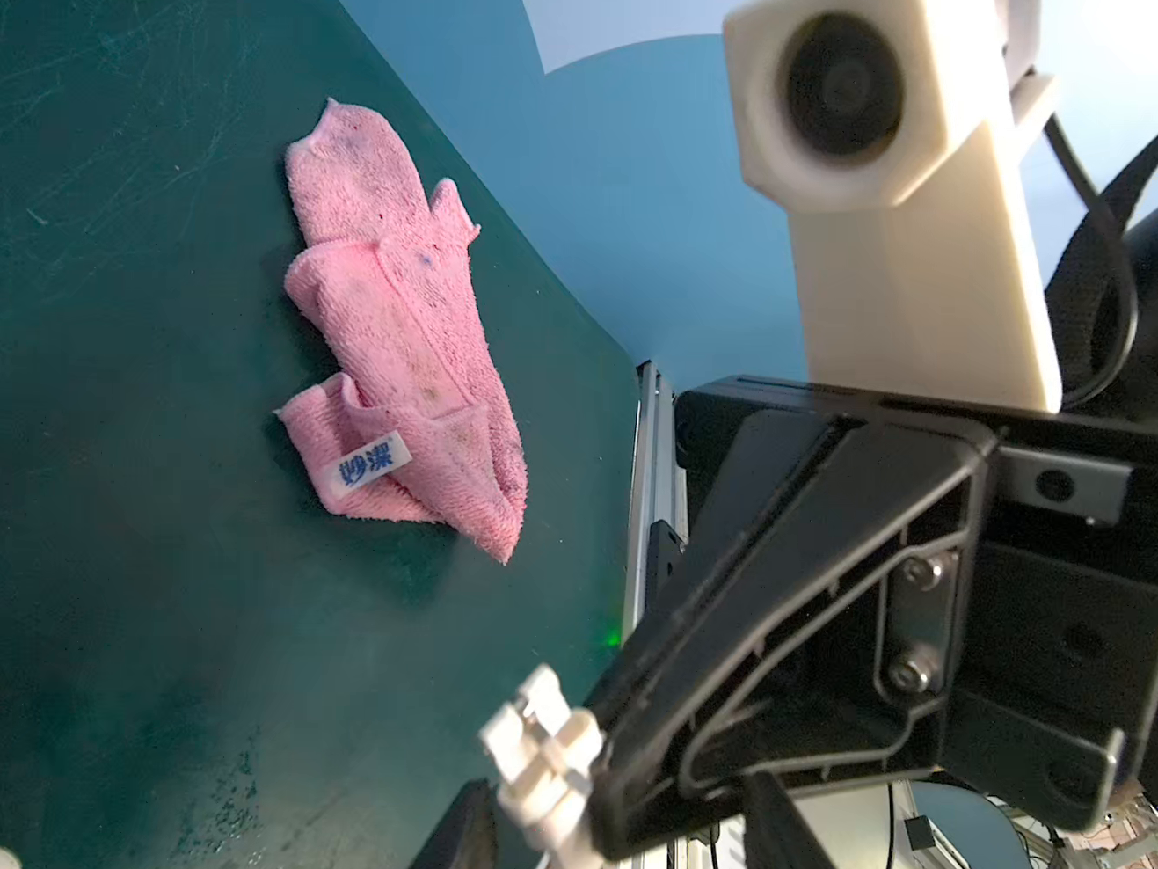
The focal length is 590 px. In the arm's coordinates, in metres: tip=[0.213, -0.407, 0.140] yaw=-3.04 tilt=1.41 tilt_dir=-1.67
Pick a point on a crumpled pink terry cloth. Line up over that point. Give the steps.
Crumpled pink terry cloth: pixel (398, 332)
Where the gripper would land: (621, 786)
Error right in the image ≈ -0.030 m
Error up in the image ≈ 0.206 m
Image right, in the arm's axes = (cos(yaw), sin(yaw)) = (cos(-3.04), sin(-3.04)) = (-0.995, -0.101)
Image up, in the arm's axes = (-sin(yaw), cos(yaw)) = (0.101, -0.995)
Move = error right × image right + error up × image up = -0.030 × (-0.995, -0.101) + 0.206 × (0.101, -0.995) = (0.051, -0.202) m
New position = tip + move = (0.213, -0.407) + (0.051, -0.202) = (0.264, -0.609) m
Length of the move = √(0.051² + (-0.202)²) = 0.208 m
Lined up before the move (within 0.02 m)? 0.208 ≥ 0.02, so no
